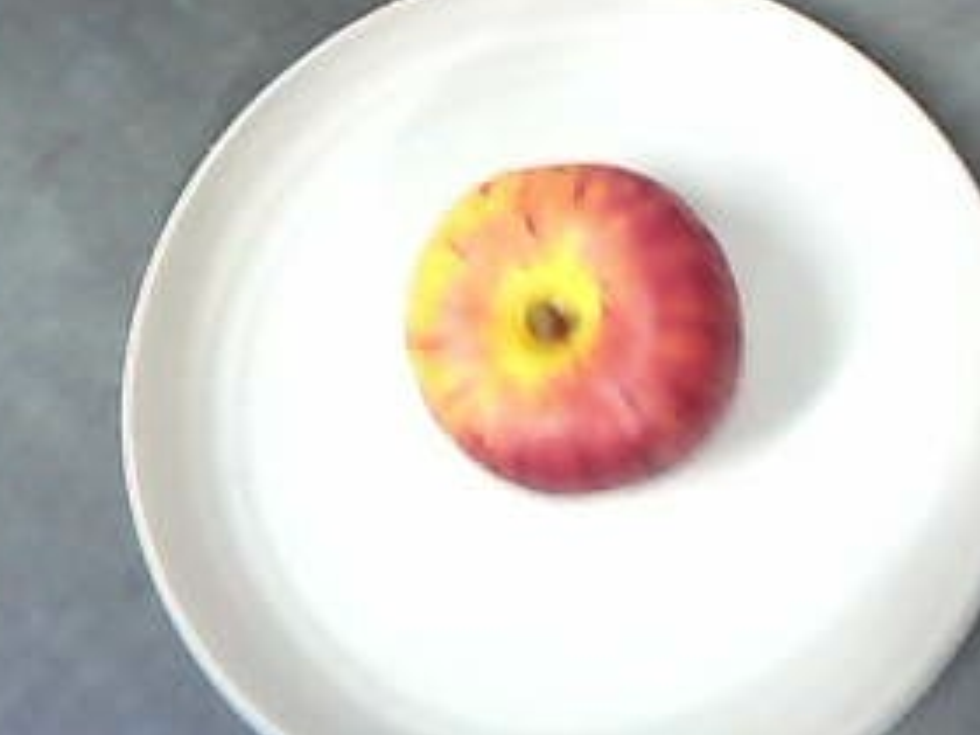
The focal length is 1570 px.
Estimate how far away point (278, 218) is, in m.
0.379
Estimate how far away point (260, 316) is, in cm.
37.7
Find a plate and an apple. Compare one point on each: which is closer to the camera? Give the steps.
Plate: at (502, 666), depth: about 34.8 cm
Apple: at (572, 302), depth: about 31.4 cm
Comparison: 31.4 < 34.8
Answer: apple
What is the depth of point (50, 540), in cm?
37.9
